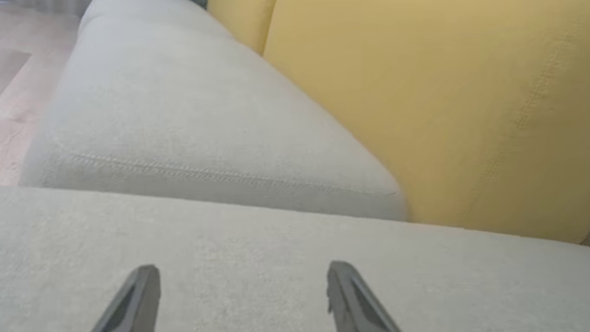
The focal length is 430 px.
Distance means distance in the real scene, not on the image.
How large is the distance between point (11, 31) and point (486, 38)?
251.8cm

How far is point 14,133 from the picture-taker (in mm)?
1209

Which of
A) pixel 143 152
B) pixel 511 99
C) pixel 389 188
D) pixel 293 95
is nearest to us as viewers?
pixel 143 152

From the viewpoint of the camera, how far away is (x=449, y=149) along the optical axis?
0.706m

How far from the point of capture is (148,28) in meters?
1.195

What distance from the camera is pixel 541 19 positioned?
635 mm

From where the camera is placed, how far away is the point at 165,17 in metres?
1.494

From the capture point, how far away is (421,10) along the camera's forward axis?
842 mm

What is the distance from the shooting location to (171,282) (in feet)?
0.846

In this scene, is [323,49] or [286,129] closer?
[286,129]

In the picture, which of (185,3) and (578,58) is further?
(185,3)

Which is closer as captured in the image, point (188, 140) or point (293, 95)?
point (188, 140)

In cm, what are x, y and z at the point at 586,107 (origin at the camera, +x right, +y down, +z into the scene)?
(38.7, -7.6, 63.2)

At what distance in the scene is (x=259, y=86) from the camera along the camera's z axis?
917mm

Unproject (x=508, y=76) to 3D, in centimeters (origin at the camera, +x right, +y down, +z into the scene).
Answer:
(28.8, -11.8, 64.4)

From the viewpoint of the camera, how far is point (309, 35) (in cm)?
125.8

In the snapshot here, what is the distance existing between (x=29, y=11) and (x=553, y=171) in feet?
10.961

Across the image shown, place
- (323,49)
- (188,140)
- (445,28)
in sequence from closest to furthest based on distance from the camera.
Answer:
1. (188,140)
2. (445,28)
3. (323,49)

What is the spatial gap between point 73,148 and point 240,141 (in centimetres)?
22.3

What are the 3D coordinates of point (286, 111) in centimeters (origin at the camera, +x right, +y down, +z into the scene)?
(-1.7, -9.5, 79.6)

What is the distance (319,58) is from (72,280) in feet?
3.321

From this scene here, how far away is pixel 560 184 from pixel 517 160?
0.308 feet

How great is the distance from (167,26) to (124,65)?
22.61 inches
